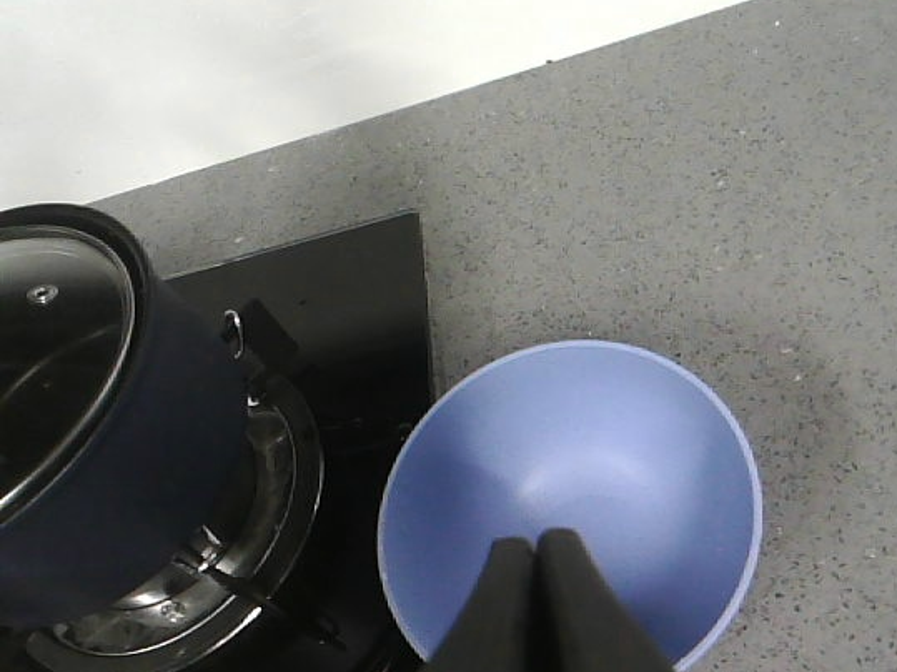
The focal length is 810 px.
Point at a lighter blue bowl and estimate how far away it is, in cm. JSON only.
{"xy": [596, 439], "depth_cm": 38.3}
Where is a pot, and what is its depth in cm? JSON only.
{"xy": [123, 398], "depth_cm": 29.6}
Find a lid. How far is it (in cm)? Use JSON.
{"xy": [64, 281], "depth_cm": 33.5}
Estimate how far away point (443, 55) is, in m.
0.555
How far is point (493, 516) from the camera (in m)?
0.377
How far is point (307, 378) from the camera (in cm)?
46.6
